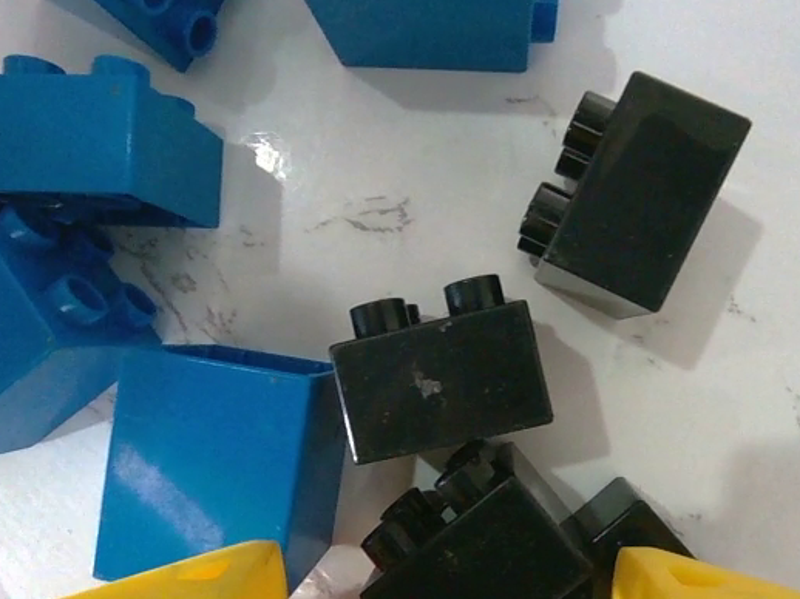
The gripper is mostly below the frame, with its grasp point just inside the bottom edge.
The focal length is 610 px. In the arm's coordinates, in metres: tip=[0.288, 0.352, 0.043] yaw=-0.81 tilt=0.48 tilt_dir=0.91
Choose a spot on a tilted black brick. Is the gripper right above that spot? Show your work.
Tilted black brick: pixel (471, 561)
Going straight down, the gripper lands at: (450, 576)
Error right in the image ≈ 0.003 m
Error up in the image ≈ 0.002 m
Image right, in the arm's axes = (cos(yaw), sin(yaw)) = (cos(-0.81), sin(-0.81)) = (0.689, -0.724)
Image up, in the arm's axes = (-sin(yaw), cos(yaw)) = (0.724, 0.689)
Move = error right * image right + error up * image up = 0.003 * (0.689, -0.724) + 0.002 * (0.724, 0.689) = (0.004, -0.001) m
Goal = tip + move = (0.288, 0.352) + (0.004, -0.001) = (0.292, 0.351) m
Distance to move = sqrt(0.004^2 + (-0.001)^2) = 0.004 m
Lined up (within 0.02 m)? 0.004 < 0.02, so yes
